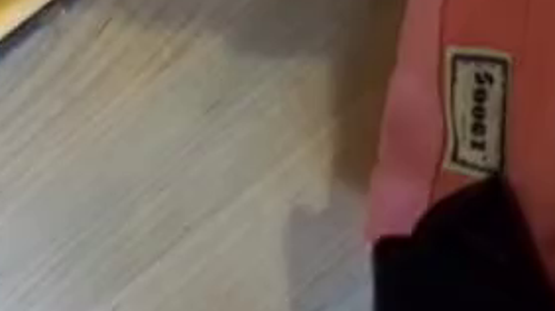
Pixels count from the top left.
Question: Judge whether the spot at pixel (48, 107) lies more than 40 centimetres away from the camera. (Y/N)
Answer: N

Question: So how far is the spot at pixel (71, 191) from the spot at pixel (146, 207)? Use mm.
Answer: It's about 23 millimetres.

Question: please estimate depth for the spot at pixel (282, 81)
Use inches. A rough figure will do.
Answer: That's 9 inches.

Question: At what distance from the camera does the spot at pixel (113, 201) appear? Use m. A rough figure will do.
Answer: Somewhere near 0.24 metres.

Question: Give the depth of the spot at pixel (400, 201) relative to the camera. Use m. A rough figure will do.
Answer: About 0.20 metres from the camera.

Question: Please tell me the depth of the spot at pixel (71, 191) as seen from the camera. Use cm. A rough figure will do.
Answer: Somewhere near 24 centimetres.

